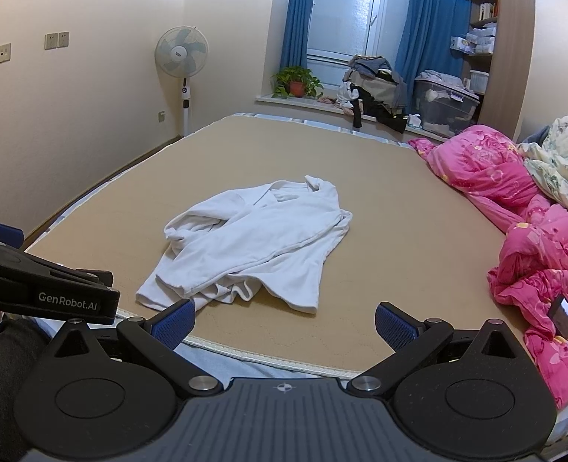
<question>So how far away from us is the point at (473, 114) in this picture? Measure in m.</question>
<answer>About 1.876 meters.</answer>
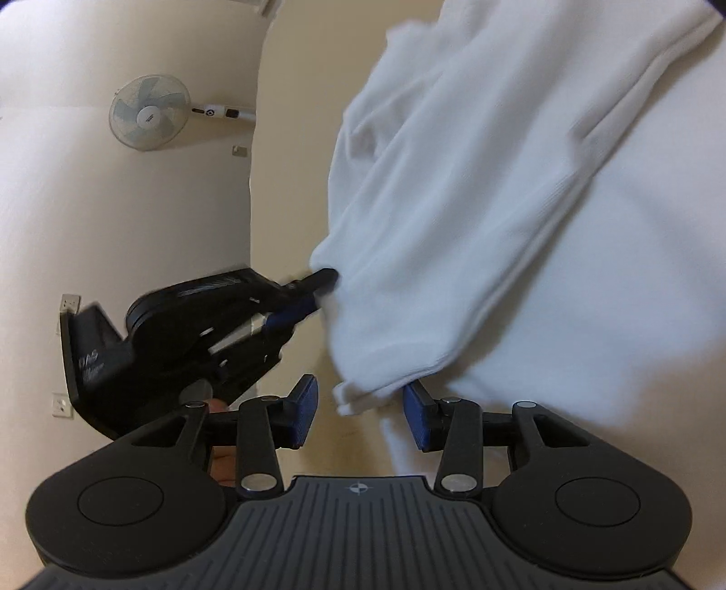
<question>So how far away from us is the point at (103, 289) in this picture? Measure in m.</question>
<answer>About 1.160 meters.</answer>
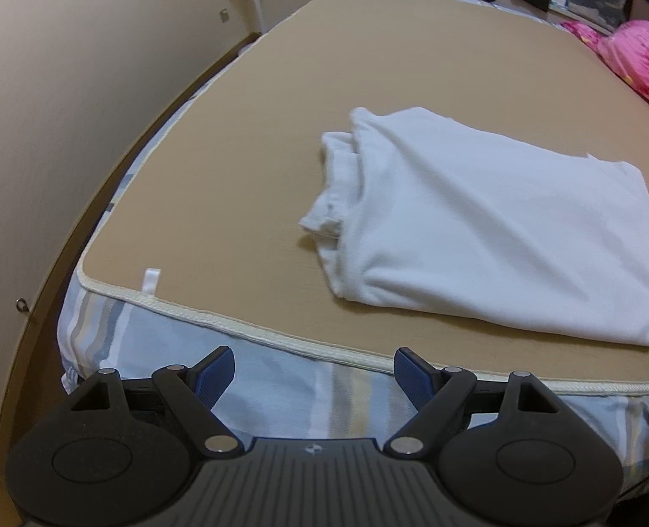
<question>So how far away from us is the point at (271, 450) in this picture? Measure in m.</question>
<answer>About 0.057 meters.</answer>
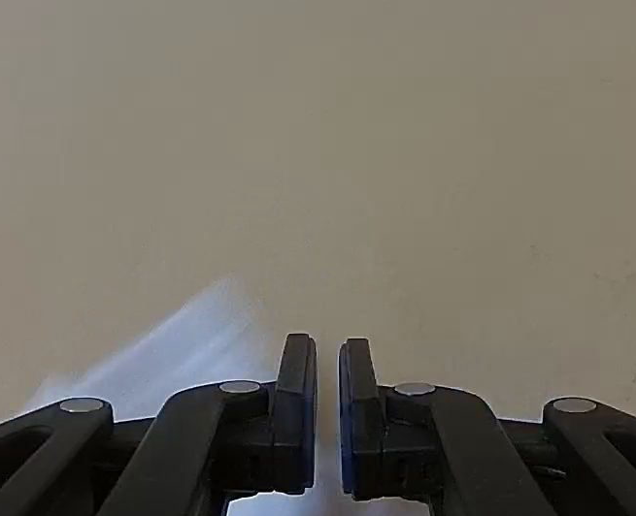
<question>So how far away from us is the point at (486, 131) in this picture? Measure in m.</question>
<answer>About 0.264 meters.</answer>
